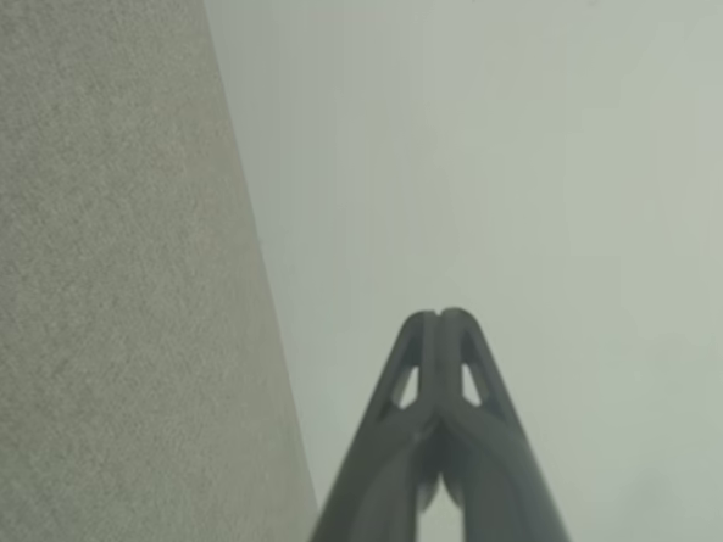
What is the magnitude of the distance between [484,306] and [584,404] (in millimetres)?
216

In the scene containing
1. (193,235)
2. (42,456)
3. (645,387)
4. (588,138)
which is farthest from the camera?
(645,387)

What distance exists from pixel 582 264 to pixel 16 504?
59.3cm

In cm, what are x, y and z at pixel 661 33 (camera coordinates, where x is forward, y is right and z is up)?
(52.5, 27.6, 22.3)

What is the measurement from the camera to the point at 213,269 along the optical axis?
0.36 meters

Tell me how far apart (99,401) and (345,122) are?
43.6 centimetres

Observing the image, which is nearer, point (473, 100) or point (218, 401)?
point (218, 401)

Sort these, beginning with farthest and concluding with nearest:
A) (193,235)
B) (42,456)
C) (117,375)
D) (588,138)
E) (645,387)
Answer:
(645,387) > (588,138) > (193,235) > (117,375) > (42,456)

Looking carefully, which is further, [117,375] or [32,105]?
[117,375]

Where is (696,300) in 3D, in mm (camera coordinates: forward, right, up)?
(665, 396, -34)

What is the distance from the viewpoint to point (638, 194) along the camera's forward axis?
0.61 metres

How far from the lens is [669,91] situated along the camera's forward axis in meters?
0.55

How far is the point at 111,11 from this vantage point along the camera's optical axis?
0.27m

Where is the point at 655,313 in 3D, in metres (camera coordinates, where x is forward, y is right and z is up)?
(0.685, 0.353, -0.051)

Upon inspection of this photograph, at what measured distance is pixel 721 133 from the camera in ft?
1.84

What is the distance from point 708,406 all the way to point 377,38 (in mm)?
623

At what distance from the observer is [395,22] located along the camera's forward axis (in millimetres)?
566

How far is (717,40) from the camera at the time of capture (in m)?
0.52

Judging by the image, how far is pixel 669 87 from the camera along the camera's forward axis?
0.55 meters

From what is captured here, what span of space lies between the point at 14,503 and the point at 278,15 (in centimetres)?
49.0

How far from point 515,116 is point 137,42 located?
15.68 inches

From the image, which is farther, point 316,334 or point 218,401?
point 316,334

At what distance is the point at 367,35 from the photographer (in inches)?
22.72
